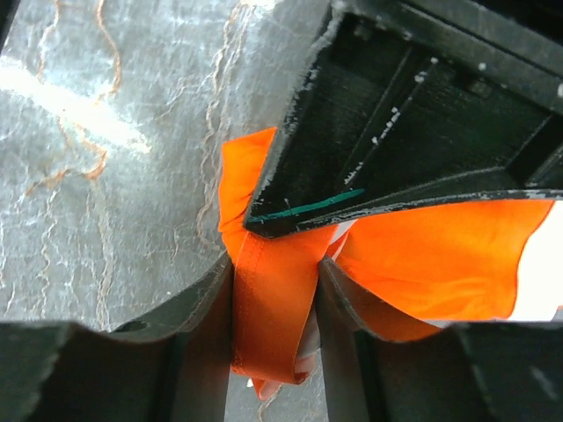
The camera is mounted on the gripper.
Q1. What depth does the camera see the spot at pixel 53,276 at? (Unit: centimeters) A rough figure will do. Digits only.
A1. 14

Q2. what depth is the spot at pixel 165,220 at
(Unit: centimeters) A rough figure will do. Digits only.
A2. 14

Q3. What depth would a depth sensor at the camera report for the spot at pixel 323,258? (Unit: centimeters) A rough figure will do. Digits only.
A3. 13

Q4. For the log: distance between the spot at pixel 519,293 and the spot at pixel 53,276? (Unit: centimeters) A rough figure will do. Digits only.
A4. 22

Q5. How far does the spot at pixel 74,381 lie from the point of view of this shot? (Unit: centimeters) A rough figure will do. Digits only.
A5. 4

